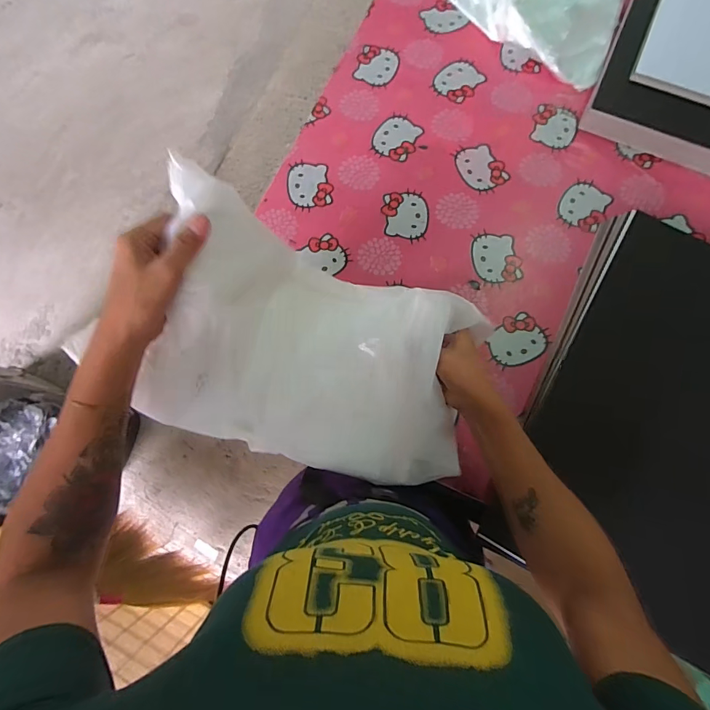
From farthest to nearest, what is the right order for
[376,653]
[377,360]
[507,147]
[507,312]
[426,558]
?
1. [507,147]
2. [507,312]
3. [377,360]
4. [426,558]
5. [376,653]

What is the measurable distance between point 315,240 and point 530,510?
1.544ft

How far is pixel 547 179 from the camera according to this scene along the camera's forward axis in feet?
2.117

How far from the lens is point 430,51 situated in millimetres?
714

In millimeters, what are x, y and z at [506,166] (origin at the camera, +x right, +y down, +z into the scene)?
(245, -306, 652)

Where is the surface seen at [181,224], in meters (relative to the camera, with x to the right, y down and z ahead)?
(-0.156, -0.118, 0.361)

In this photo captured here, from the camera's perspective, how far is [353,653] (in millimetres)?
220

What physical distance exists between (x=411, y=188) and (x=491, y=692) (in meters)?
0.624

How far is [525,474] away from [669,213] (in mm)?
516

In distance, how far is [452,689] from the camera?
206mm

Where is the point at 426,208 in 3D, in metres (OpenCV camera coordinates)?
(0.113, -0.233, 0.637)

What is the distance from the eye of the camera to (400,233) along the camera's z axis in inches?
24.80

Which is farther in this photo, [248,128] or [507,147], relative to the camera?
[248,128]

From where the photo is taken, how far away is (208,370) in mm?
451

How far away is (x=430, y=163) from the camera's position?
655 mm

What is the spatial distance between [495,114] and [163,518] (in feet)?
5.093

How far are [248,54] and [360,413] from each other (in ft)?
7.023

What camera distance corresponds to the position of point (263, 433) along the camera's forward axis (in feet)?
1.701

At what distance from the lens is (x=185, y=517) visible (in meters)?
1.435

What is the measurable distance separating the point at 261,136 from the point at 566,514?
189.2cm

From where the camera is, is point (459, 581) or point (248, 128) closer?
point (459, 581)

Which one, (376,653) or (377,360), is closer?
(376,653)

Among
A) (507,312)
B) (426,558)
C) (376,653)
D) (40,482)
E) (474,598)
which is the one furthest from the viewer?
(507,312)
